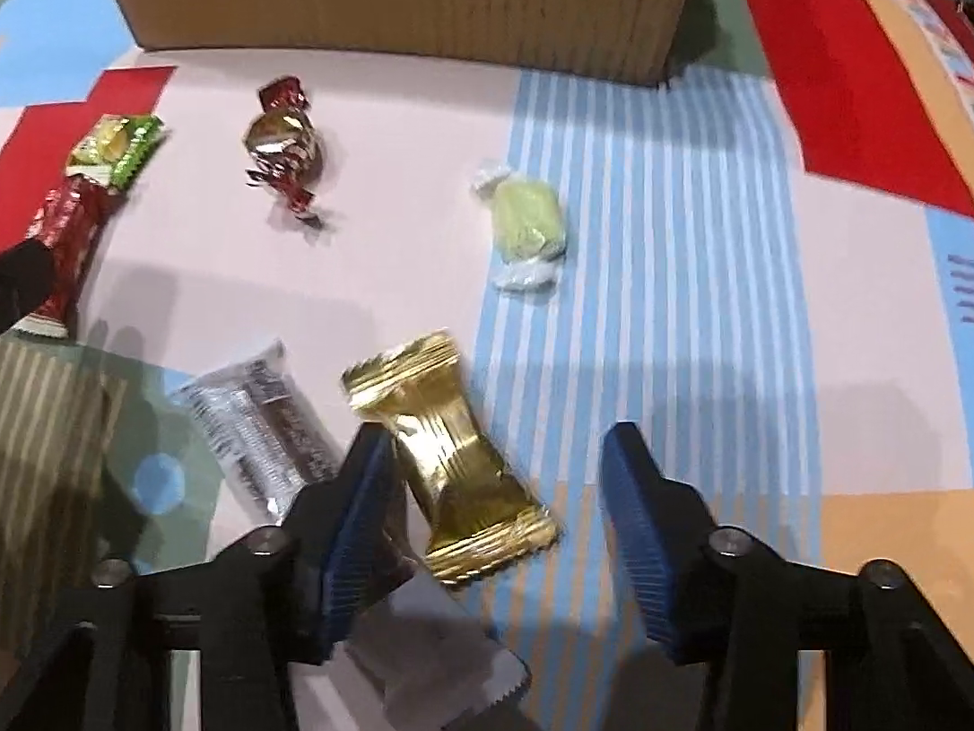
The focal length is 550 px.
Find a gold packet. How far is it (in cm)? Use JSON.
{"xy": [486, 521], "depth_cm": 11.6}
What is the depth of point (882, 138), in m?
0.193
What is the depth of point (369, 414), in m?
0.127
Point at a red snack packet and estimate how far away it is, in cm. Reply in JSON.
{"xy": [73, 213], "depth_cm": 14.3}
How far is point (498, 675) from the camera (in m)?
0.101
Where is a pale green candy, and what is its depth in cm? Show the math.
Position in the image: (526, 205)
Endpoints: (493, 219), (562, 215)
Size in pixels = sqrt((562 - 493)^2 + (219 - 215)^2) = 69 px
Physical size: about 2.0 cm
Depth = focal length * physical size / size in pixels = 550 * 2.0 / 69 = 15.9 cm
